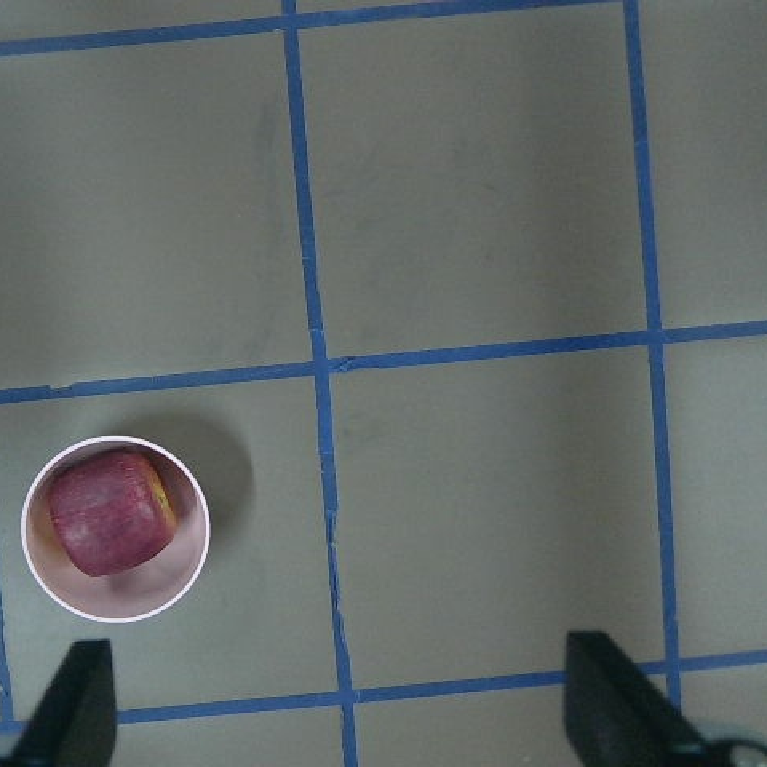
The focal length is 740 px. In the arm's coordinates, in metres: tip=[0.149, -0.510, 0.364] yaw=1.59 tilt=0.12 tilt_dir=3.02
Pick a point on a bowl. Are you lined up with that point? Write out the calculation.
Bowl: pixel (139, 592)
Where the gripper would land: (294, 474)
Gap right in the picture ≈ -0.105 m
Gap up in the picture ≈ -0.072 m
Picture right, in the arm's axes = (cos(yaw), sin(yaw)) = (cos(1.59), sin(1.59)) = (-0.019, 1.000)
Picture up, in the arm's axes = (-sin(yaw), cos(yaw)) = (-1.000, -0.019)
Move = gap right × picture right + gap up × picture up = -0.105 × (-0.019, 1.000) + (-0.072) × (-1.000, -0.019) = (0.074, -0.104) m
Goal = tip + move = (0.149, -0.510) + (0.074, -0.104) = (0.223, -0.614) m
Distance to move = √(0.074² + (-0.104)²) = 0.128 m
Lined up (within 0.02 m)? 0.128 ≥ 0.02, so no
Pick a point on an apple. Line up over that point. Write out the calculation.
Apple: pixel (111, 512)
Where the gripper would land: (294, 474)
Gap right in the picture ≈ -0.117 m
Gap up in the picture ≈ -0.015 m
Picture right, in the arm's axes = (cos(yaw), sin(yaw)) = (cos(1.59), sin(1.59)) = (-0.019, 1.000)
Picture up, in the arm's axes = (-sin(yaw), cos(yaw)) = (-1.000, -0.019)
Move = gap right × picture right + gap up × picture up = -0.117 × (-0.019, 1.000) + (-0.015) × (-1.000, -0.019) = (0.017, -0.117) m
Goal = tip + move = (0.149, -0.510) + (0.017, -0.117) = (0.166, -0.627) m
Distance to move = √(0.017² + (-0.117)²) = 0.118 m
Already lined up (within 0.02 m)? 0.118 ≥ 0.02, so no
